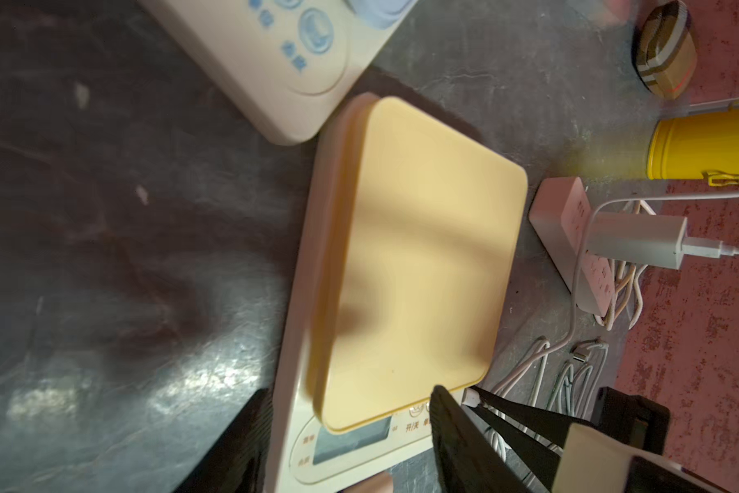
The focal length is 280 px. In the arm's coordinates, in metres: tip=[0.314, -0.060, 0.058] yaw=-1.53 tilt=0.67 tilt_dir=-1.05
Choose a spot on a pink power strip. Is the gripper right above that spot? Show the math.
Pink power strip: at (559, 213)
Where the gripper would land: (324, 373)
Error right in the picture ~ 0.220 m
Error up in the picture ~ 0.049 m
Picture right, in the arm's axes = (cos(yaw), sin(yaw)) = (cos(-1.53), sin(-1.53)) = (0.041, -0.999)
Picture up, in the arm's axes = (-sin(yaw), cos(yaw)) = (0.999, 0.041)
Move = error right * picture right + error up * picture up = 0.220 * (0.041, -0.999) + 0.049 * (0.999, 0.041) = (0.058, -0.218) m
New position = tip + move = (0.314, -0.060) + (0.058, -0.218) = (0.372, -0.278) m
Length of the move = sqrt(0.058**2 + (-0.218)**2) = 0.226 m
Lined up (within 0.02 m)? 0.226 >= 0.02, so no
